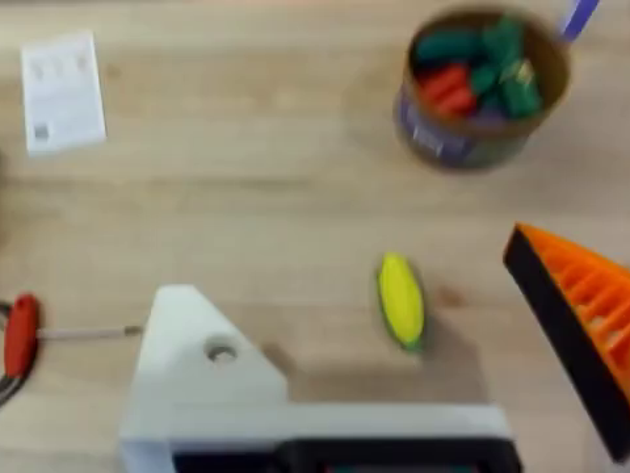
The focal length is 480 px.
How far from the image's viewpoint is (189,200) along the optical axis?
52.4 centimetres

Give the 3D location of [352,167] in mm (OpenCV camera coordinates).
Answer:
(41, -76, 531)

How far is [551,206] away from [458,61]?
177mm

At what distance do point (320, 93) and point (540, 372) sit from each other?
1.248 feet

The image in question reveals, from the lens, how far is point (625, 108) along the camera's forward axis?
0.56 m

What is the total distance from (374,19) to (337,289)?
381mm

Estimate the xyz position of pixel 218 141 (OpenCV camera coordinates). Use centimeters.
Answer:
(-11.5, -11.3, 56.2)

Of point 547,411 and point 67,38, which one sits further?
point 67,38

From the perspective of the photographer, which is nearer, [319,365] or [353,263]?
[319,365]

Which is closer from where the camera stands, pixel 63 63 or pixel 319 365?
pixel 319 365

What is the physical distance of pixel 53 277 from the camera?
0.48 metres

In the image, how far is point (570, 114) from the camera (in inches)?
21.83

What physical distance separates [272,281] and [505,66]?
308 mm

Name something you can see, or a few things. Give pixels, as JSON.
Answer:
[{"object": "bare holder", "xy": [197, 382]}]

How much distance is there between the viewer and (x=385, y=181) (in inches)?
20.53

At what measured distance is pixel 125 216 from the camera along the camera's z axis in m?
0.52

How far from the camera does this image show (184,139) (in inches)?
22.31

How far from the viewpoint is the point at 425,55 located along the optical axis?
504 millimetres
